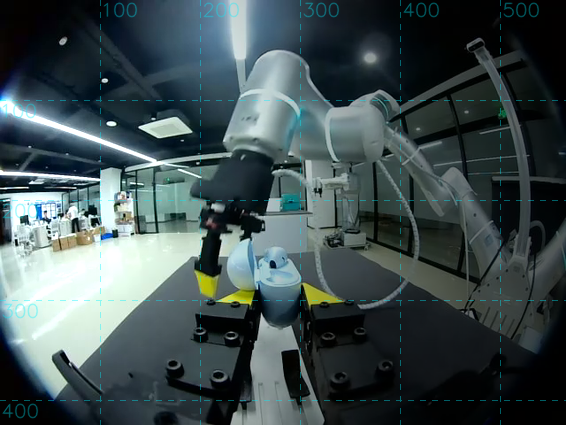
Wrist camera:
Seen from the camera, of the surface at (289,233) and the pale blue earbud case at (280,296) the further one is the surface at (289,233).
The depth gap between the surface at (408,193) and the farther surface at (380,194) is 2.5 ft.
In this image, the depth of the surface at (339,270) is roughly 1.8 ft.
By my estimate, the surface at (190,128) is 10.8 ft from the camera.
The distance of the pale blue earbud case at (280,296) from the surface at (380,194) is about 12.3 ft.
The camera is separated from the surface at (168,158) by 15.3 ft.
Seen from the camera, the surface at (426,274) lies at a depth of 5.5 ft.
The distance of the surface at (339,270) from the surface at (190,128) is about 13.3 ft.
